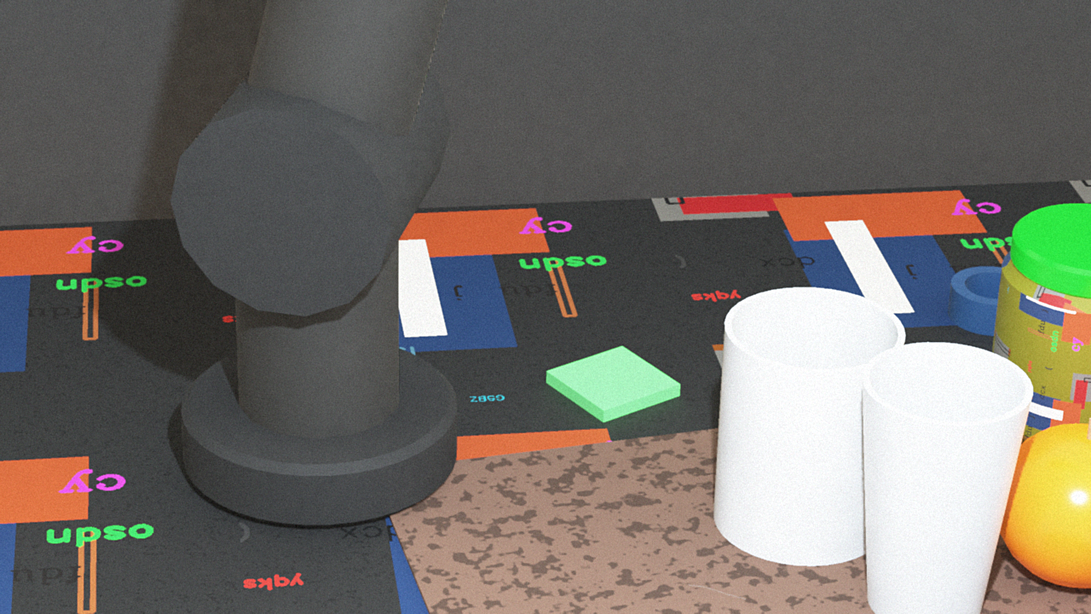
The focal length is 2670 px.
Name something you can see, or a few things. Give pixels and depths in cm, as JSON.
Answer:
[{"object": "mug", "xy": [797, 423], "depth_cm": 121.4}]

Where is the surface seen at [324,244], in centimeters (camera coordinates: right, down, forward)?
(-10.0, -2.8, 120.4)

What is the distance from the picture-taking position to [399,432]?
1280mm

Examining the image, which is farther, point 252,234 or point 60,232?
point 60,232

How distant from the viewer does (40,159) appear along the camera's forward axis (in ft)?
5.53

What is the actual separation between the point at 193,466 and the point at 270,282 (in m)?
0.12

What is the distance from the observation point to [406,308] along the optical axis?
4.832 ft

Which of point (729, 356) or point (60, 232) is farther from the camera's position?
point (60, 232)

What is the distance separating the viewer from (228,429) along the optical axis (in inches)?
50.36

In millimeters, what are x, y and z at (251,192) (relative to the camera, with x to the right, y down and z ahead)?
(-132, -52, 1200)

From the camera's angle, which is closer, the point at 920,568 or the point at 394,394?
the point at 920,568

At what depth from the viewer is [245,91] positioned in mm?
1213

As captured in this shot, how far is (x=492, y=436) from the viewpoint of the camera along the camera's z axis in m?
1.35

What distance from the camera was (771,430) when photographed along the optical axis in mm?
1221

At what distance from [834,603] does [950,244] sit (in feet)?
1.29

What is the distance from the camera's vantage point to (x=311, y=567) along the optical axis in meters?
1.24

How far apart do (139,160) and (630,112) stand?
316 mm

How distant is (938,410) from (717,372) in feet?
0.73
